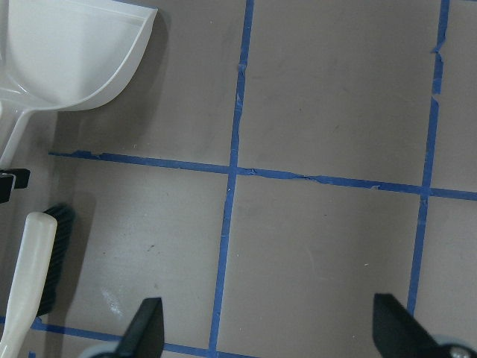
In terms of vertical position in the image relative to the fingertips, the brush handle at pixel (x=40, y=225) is further up.
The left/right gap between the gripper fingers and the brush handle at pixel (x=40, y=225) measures 25 centimeters left.
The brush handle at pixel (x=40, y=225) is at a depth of 41 centimeters.
